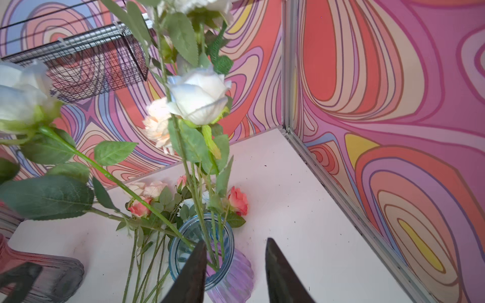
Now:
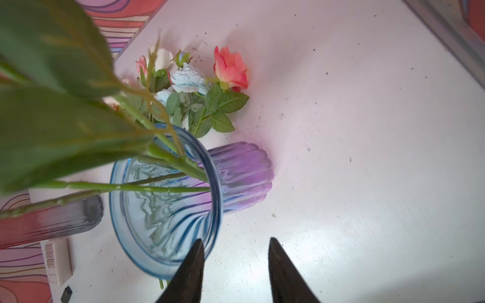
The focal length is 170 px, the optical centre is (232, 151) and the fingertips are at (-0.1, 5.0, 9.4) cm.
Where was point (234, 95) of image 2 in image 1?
[236, 217]
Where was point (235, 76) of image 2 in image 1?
[240, 206]
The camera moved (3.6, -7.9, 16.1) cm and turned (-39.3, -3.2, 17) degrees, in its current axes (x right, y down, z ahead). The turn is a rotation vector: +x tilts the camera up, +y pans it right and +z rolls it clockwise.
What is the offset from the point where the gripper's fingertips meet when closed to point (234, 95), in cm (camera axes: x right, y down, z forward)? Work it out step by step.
In image 1: (236, 217)
Lens distortion: small, but non-square pixels can throw off triangulation
Depth by eye ≈ 31.7 cm
Right of the camera ≈ 0.3 cm
Down from the camera ≈ -9.8 cm
Offset = (right, down, depth) - fingertips = (0.3, -9.8, 31.7) - (-0.1, 5.0, 9.4) = (0.4, -14.8, 22.3) cm
Would the fingertips close on that exact spot? no
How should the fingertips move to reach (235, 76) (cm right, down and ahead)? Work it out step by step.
In image 1: (240, 206)
Lens distortion: small, but non-square pixels can throw off triangulation
Depth by eye ≈ 28.7 cm
Right of the camera ≈ 0.5 cm
Down from the camera ≈ -11.8 cm
Offset = (right, down, depth) - fingertips = (0.5, -11.8, 28.7) - (-0.1, 5.0, 9.4) = (0.6, -16.8, 19.3) cm
Would the fingertips close on that exact spot? no
